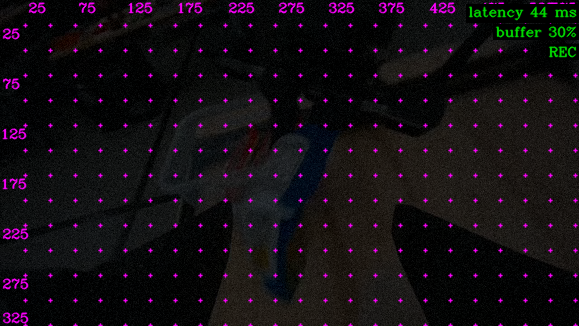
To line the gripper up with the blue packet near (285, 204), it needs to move 1.4 cm left.
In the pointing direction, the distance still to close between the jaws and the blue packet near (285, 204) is 7.2 cm.
